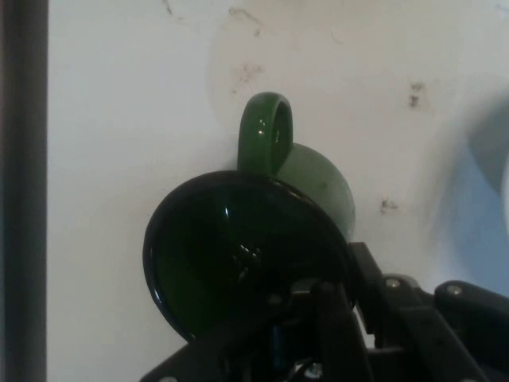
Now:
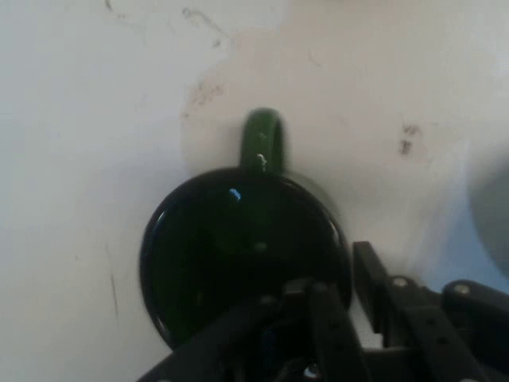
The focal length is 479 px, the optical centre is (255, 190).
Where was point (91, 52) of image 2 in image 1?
[157, 49]
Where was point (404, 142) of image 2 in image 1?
[412, 97]
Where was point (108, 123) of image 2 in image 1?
[172, 105]
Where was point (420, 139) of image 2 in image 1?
[425, 94]
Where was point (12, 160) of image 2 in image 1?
[95, 142]
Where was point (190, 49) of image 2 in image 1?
[235, 39]
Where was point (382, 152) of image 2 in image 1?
[394, 107]
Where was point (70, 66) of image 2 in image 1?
[140, 62]
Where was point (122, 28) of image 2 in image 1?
[181, 27]
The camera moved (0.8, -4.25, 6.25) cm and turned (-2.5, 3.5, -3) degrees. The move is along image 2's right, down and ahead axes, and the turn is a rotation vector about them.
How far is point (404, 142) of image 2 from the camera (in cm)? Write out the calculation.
Match in image 1: (412, 97)
Lens distortion: small
Without the rotation = (412, 97) rotated by (2.5, -3.5, 3) degrees = (387, 85)
Disparity in y = 85 - 142 = -57 px
Pixels from centre = 85 - 190 = -105 px
Depth = (focal length × move down - pixels from centre × move ahead) / disparity = (479 × (-4.25) - (-105) × 6.25) / (-57) = (-2035.75 - (-656.25)) / (-57) = -1379.5 / (-57) = 24.2 cm
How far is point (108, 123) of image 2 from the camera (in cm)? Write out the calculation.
Match in image 1: (172, 105)
Lens distortion: small
Without the rotation = (172, 105) rotated by (2.5, -3.5, 3) degrees = (146, 77)
Disparity in y = 77 - 123 = -46 px
Pixels from centre = 77 - 190 = -113 px
Depth = (focal length × move down - pixels from centre × move ahead) / disparity = (479 × (-4.25) - (-113) × 6.25) / (-46) = (-2035.75 - (-706.25)) / (-46) = -1329.5 / (-46) = 28.9 cm
